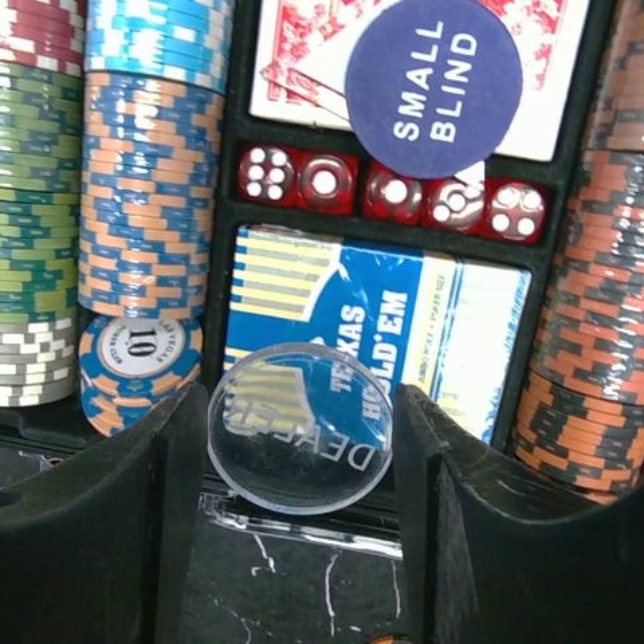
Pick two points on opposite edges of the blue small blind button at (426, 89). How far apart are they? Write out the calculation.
Physical span: about 4.7 cm
Edges: (344, 89), (521, 89)
Apparent span = 521 - 344 = 177 px
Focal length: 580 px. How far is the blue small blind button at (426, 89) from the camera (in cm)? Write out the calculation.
Depth = focal length * physical span / apparent span = 580 * 4.7 / 177 = 15.4 cm
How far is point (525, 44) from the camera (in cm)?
16.2
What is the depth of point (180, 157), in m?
0.162
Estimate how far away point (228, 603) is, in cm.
24.9
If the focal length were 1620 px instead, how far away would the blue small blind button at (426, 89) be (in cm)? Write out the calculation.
Depth = focal length * physical span / apparent span = 1620 * 4.7 / 177 = 43.0 cm
